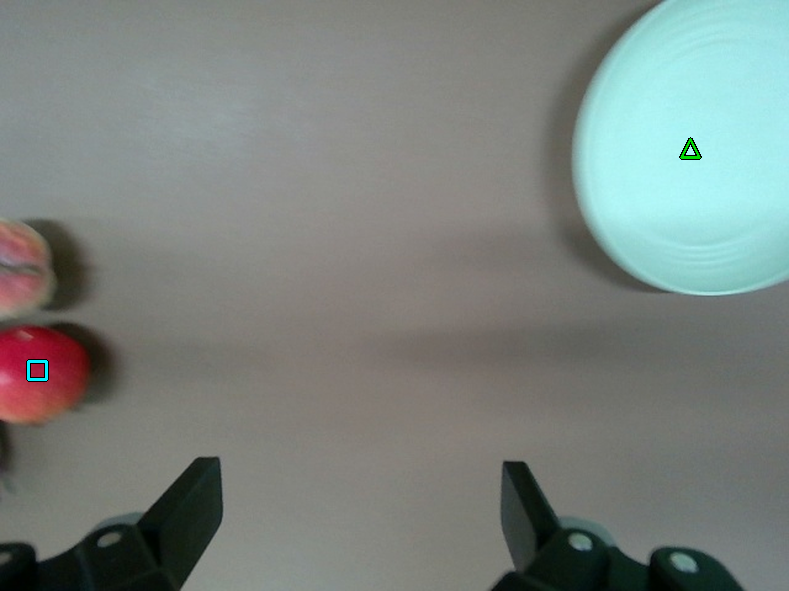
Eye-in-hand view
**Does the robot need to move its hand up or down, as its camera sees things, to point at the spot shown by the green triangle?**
Up from the camera's view.

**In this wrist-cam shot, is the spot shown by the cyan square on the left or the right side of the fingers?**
That's left.

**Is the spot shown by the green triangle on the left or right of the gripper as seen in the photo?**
The spot shown by the green triangle? right.

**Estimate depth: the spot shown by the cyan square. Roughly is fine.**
Roughly 371 millimeters.

